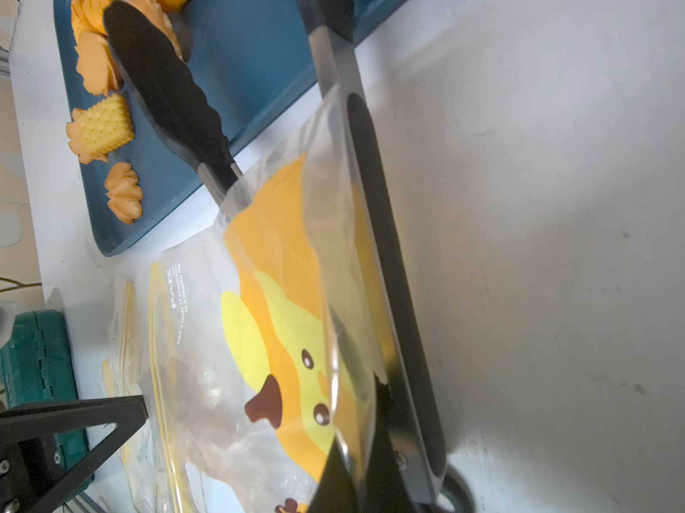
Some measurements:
What depth would a depth sensor at the camera report for the point at x=673, y=379? Reply in plain English.

The point at x=673, y=379 sits about 0.069 m away.

What depth would a depth sensor at the camera report for the point at x=156, y=368? Reply in plain English.

The point at x=156, y=368 sits about 0.245 m away.

What depth would a depth sensor at the camera report for the point at x=556, y=349? Reply in plain English.

The point at x=556, y=349 sits about 0.083 m away.

What depth would a depth sensor at the camera report for the point at x=99, y=148? Reply in plain English.

The point at x=99, y=148 sits about 0.238 m away.

What depth would a depth sensor at the camera report for the point at x=269, y=88? Reply in plain English.

The point at x=269, y=88 sits about 0.138 m away.

What depth would a depth sensor at the camera report for the point at x=579, y=134? Reply in plain English.

The point at x=579, y=134 sits about 0.075 m away.

Let me know the depth of the point at x=489, y=234. Reply in plain English.

About 0.091 m.

